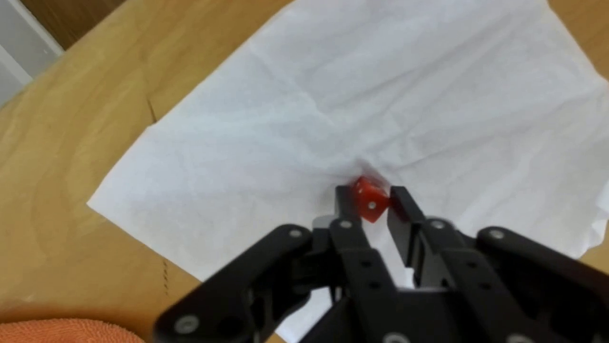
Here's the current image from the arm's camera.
What distance is there between pixel (97,328) and pixel (552,150), in cm? Just the number.
=> 25.3
Compare pixel (284,70) with pixel (97,328): which one is closer to the camera?
=> pixel (284,70)
At what distance from the camera does pixel (375,106) appear, in cm? Just the number.
=> 16.3
How far back from the lens is pixel (552,150), in cm? Just the number.
=> 17.5
